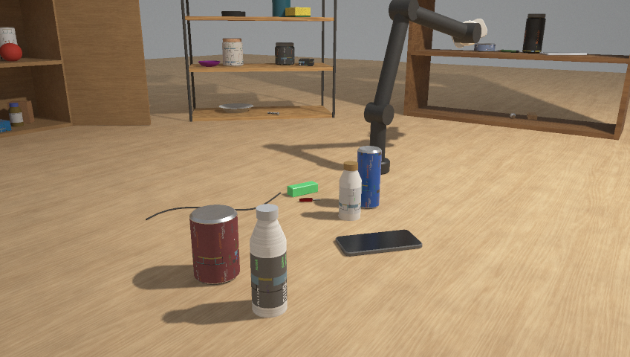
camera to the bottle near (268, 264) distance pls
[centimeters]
65 cm.
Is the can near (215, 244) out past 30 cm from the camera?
Yep.
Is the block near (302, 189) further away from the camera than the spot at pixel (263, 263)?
Yep.
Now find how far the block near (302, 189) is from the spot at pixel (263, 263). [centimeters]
52 cm.
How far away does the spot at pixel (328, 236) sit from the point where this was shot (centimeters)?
93 cm.
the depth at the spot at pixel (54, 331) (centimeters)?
64 cm.
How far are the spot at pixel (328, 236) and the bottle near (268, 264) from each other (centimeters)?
30 cm.
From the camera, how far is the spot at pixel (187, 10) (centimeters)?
214 cm.
